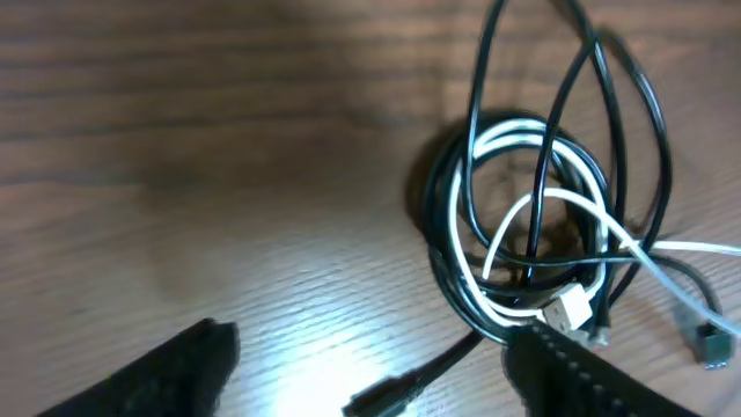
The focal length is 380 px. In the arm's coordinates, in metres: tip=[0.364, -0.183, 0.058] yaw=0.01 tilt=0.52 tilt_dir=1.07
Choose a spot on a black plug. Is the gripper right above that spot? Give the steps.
Black plug: pixel (713, 339)
Going straight down, the gripper lands at: (328, 288)
Gap right in the picture ≈ 0.211 m
Gap up in the picture ≈ -0.037 m
Picture right, in the arm's axes = (cos(yaw), sin(yaw)) = (cos(0.01), sin(0.01)) = (1.000, 0.010)
Picture up, in the arm's axes = (-sin(yaw), cos(yaw)) = (-0.010, 1.000)
Move = gap right × picture right + gap up × picture up = 0.211 × (1.000, 0.010) + (-0.037) × (-0.010, 1.000) = (0.211, -0.035) m
Target = tip + move = (0.364, -0.183) + (0.211, -0.035) = (0.575, -0.218) m
Length of the move = √(0.211² + (-0.035)²) = 0.214 m
Lined up (within 0.02 m)? 0.214 ≥ 0.02, so no
